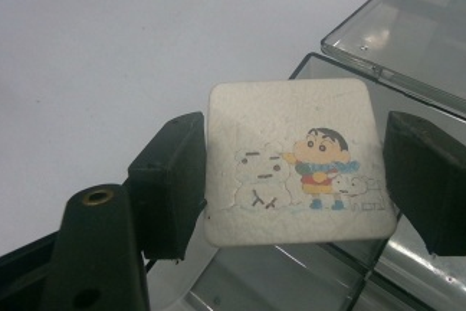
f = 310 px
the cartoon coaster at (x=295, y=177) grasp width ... 5.0 cm
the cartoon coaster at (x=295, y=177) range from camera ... 8.7 cm
